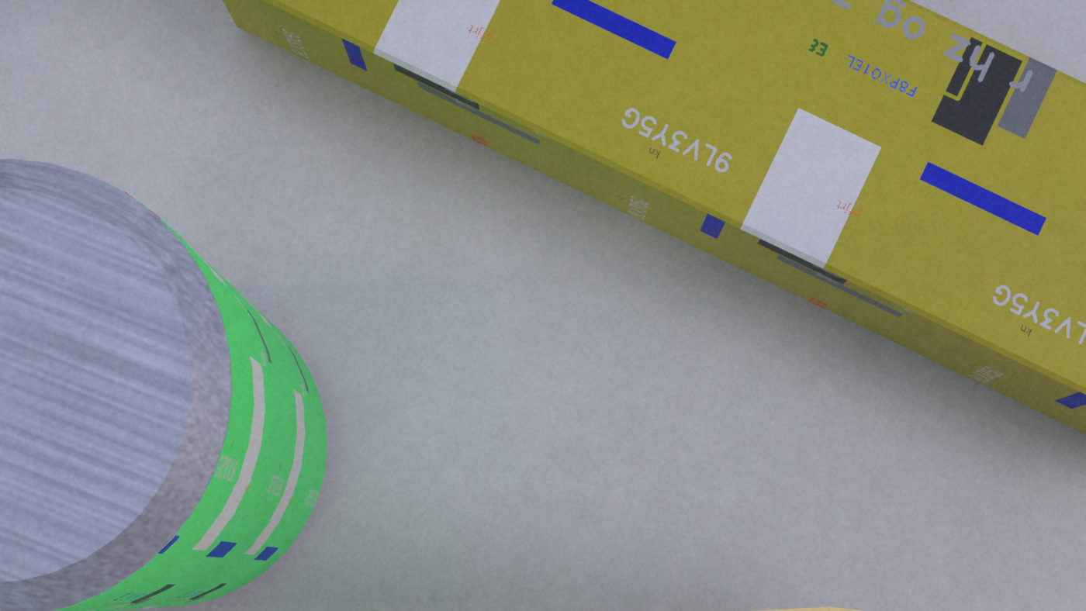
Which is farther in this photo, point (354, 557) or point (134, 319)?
point (354, 557)

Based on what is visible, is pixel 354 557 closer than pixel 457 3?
No

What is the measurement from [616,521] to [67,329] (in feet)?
0.494

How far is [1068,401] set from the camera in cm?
38.8

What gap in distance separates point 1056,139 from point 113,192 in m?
0.160

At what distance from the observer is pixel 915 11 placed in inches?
14.98

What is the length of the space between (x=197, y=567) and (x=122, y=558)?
0.146 ft

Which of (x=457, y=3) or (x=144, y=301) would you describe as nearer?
(x=144, y=301)

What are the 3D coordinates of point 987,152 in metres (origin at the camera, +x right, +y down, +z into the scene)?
(0.068, -0.024, 0.378)

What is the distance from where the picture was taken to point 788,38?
0.380 meters

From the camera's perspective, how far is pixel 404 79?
1.280 ft

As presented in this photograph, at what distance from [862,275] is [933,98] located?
3.0 cm

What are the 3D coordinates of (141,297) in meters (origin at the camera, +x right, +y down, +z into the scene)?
(-0.046, -0.001, 0.280)

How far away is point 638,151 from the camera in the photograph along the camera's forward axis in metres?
0.378

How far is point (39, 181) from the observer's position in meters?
0.282

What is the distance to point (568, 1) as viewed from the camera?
381 millimetres

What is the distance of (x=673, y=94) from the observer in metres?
0.379
